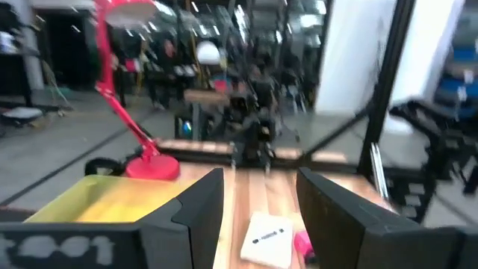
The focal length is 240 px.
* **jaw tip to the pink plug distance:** 399 mm
